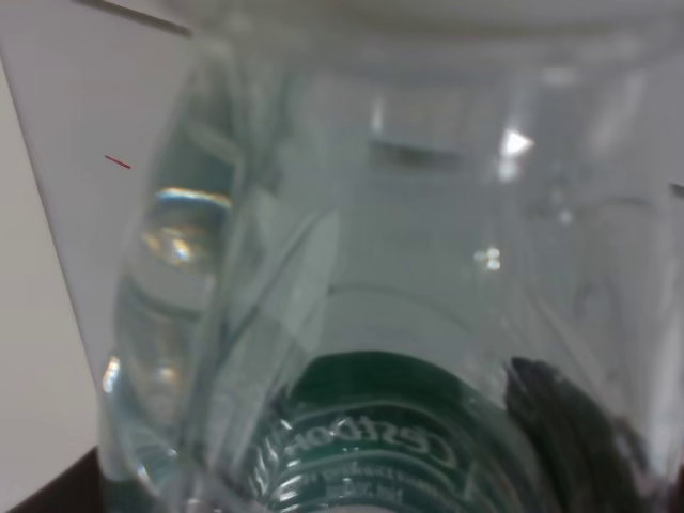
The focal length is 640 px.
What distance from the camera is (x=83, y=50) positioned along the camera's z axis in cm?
26.2

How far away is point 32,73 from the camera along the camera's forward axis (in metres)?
0.27

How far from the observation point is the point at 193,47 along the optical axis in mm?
251

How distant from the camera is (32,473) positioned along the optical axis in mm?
398

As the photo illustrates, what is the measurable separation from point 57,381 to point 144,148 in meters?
0.18

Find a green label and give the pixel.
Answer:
[369,429]

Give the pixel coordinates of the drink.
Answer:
[363, 268]

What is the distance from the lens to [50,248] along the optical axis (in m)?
0.34

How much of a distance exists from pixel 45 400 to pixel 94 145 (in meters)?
0.18

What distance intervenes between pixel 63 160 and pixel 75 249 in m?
0.06

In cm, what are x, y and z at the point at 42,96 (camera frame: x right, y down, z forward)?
(-12.8, -7.0, 28.0)

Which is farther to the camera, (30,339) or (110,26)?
(30,339)

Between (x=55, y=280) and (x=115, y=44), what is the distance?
5.94 inches

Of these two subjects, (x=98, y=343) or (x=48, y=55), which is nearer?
(x=48, y=55)

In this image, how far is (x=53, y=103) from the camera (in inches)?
11.05

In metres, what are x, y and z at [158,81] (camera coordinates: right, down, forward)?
(-0.073, -0.072, 0.263)

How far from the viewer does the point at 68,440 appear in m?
0.44

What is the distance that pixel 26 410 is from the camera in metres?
0.37

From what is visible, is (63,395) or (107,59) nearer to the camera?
(107,59)
